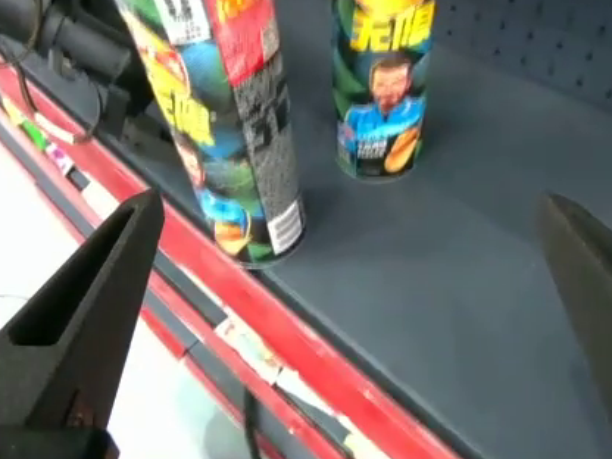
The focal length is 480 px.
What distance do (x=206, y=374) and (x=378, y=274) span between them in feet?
3.10

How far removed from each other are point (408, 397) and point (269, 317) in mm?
99

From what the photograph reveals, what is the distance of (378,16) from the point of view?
243mm

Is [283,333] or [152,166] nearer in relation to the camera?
[283,333]

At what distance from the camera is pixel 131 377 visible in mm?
1271

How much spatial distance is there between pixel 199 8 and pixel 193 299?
662 millimetres

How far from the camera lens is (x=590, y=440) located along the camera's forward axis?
0.24m

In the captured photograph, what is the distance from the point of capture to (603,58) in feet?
1.18

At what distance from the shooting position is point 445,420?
0.25m

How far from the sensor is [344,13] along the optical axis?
0.825ft

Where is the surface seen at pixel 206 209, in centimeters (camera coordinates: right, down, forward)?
(-5.9, -1.2, 28.6)

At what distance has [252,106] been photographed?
0.22m

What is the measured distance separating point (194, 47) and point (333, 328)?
172 mm

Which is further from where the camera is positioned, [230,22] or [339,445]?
[339,445]

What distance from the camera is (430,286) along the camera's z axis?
29.8 cm

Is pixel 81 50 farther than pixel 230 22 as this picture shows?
Yes

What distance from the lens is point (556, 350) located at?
10.52 inches

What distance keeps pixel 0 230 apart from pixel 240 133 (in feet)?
5.40

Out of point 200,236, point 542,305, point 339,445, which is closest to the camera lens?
point 542,305

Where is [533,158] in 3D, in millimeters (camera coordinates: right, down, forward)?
(170, -53, 359)

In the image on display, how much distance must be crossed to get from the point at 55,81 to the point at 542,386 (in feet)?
1.62

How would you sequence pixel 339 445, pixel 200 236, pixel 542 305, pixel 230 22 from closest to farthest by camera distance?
pixel 230 22, pixel 542 305, pixel 200 236, pixel 339 445

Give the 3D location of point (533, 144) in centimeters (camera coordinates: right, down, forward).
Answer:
(17.4, -6.5, 36.6)
